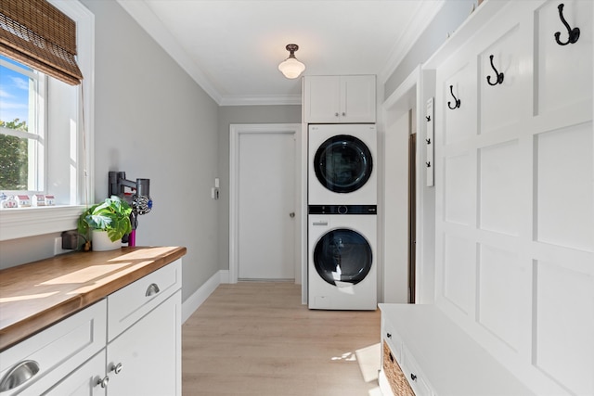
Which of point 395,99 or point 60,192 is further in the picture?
point 395,99

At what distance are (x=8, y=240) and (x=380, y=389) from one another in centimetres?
203

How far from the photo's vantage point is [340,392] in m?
1.88

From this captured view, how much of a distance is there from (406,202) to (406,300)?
1022 mm

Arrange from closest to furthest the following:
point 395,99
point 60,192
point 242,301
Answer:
point 60,192, point 395,99, point 242,301

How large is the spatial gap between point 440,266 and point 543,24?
1247 millimetres

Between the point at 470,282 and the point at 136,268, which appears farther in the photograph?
the point at 470,282

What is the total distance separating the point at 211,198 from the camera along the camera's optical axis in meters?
3.72

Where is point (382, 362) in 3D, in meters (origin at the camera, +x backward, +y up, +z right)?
(-1.92, -1.01, 0.53)

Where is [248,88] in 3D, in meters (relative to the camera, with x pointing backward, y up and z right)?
(-3.68, 1.30, -0.58)

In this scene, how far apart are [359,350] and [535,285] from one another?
163 centimetres

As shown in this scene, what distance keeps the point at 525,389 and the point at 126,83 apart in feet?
7.98

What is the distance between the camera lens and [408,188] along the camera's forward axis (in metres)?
3.21

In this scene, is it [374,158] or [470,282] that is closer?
[470,282]

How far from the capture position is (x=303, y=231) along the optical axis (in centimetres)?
329

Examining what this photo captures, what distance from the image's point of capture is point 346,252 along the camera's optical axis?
10.4ft

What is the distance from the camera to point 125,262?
1207mm

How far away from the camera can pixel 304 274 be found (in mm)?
3305

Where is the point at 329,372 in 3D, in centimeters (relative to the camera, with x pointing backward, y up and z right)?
(-209, -118, 22)

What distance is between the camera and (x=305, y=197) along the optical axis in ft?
10.7

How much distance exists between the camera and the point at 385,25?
228cm

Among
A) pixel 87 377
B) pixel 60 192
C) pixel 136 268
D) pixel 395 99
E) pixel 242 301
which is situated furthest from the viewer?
pixel 242 301

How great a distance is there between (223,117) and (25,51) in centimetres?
293
